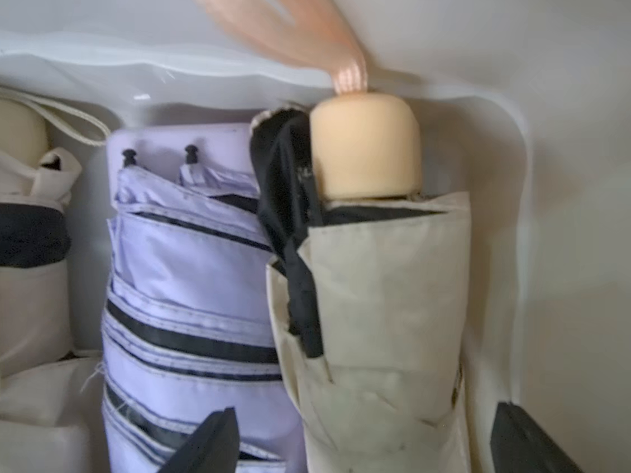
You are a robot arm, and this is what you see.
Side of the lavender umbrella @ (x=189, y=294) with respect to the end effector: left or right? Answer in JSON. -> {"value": "left"}
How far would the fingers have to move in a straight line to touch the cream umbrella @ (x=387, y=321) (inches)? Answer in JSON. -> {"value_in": 1.1}
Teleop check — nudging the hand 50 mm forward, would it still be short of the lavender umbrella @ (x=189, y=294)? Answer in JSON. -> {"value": false}
